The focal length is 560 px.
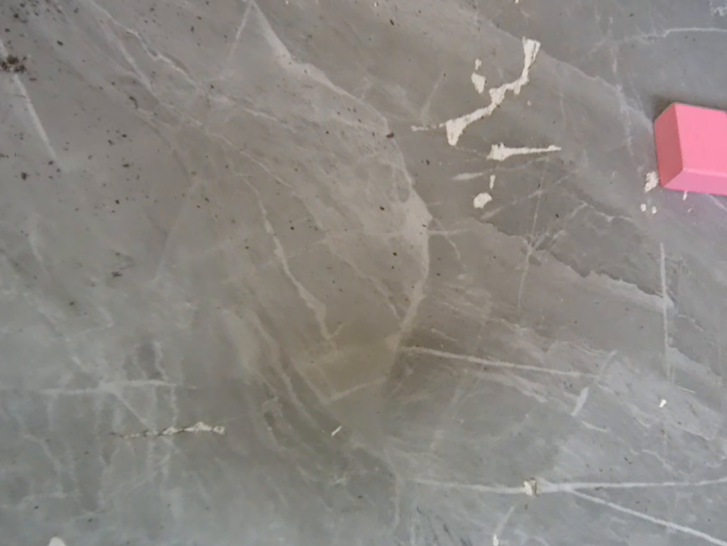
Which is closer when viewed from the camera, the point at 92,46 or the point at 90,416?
the point at 90,416

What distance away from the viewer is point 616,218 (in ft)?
0.676

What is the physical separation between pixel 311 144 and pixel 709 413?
169 millimetres

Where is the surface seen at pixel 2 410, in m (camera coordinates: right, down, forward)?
(-0.092, 0.035, 0.165)

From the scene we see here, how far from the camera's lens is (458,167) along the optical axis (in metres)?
0.204

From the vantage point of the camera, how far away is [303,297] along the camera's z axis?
0.183m

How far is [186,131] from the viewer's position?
0.643 feet

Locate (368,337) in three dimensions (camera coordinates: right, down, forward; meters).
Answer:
(0.003, 0.020, 0.181)

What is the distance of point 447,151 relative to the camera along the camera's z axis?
0.206 meters

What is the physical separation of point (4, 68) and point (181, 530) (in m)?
0.138

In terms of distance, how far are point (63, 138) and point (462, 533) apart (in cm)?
16.4

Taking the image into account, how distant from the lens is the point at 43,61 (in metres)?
0.197

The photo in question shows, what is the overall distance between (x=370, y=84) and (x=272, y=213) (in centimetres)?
5.9

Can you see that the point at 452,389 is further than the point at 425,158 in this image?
No

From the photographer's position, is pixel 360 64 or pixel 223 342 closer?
pixel 223 342

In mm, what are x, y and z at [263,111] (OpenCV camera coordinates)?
(-31, -49, 201)

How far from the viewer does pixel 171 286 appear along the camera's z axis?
0.590 feet

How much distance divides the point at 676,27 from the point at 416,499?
0.222 metres

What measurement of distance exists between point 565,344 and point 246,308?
0.107m

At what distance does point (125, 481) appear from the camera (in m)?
0.162

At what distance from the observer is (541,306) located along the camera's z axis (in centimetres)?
19.1
